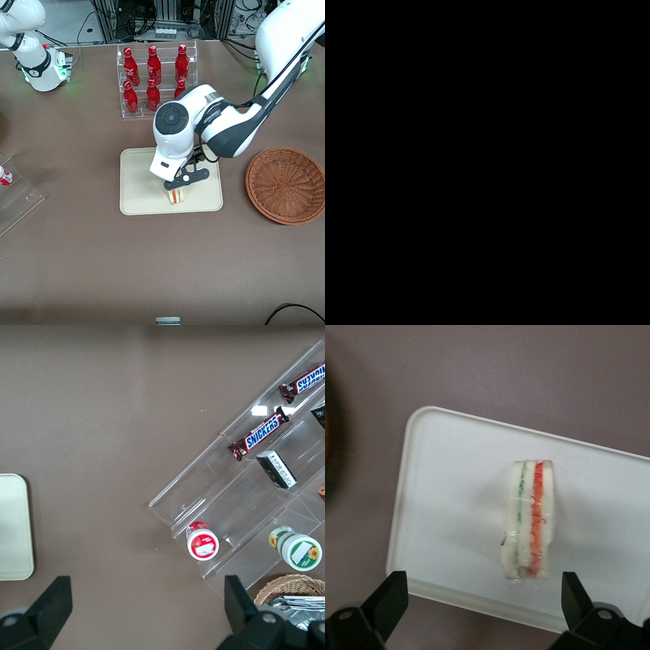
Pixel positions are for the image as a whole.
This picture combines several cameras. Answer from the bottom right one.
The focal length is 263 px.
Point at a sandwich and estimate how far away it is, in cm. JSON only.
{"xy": [529, 521], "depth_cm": 28.1}
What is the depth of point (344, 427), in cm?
35.0
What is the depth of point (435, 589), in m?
0.39
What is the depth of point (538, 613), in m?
0.38
